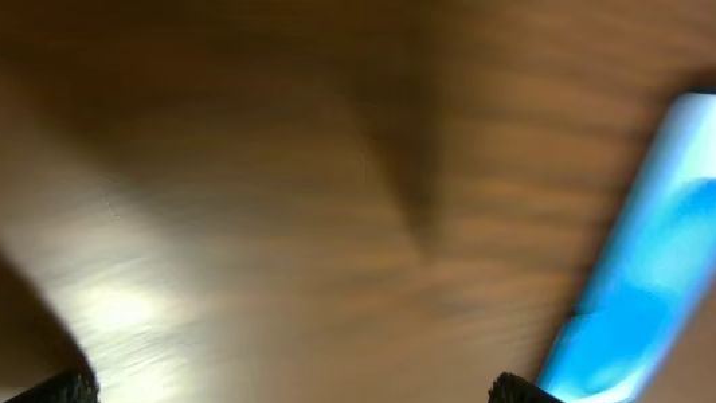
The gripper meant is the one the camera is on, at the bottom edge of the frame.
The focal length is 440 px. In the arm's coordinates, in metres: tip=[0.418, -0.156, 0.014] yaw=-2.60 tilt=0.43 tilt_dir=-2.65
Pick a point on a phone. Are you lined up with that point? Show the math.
Phone: pixel (654, 273)
Spot straight below the gripper: (256, 336)
Gap right in the image ≈ 0.163 m
Gap up in the image ≈ -0.014 m (measured in the arm's xy plane; from this camera angle, the point appears above the landing spot)
Image right, in the arm's axes = (cos(yaw), sin(yaw)) = (cos(-2.60), sin(-2.60)) = (-0.857, -0.516)
Image up, in the arm's axes = (-sin(yaw), cos(yaw)) = (0.516, -0.857)
Move = gap right × image right + gap up × image up = 0.163 × (-0.857, -0.516) + (-0.014) × (0.516, -0.857) = (-0.147, -0.072) m
Goal = tip + move = (0.418, -0.156) + (-0.147, -0.072) = (0.271, -0.228) m
Distance to move = √((-0.147)² + (-0.072)²) = 0.164 m
Lined up (within 0.02 m)? 0.164 ≥ 0.02, so no
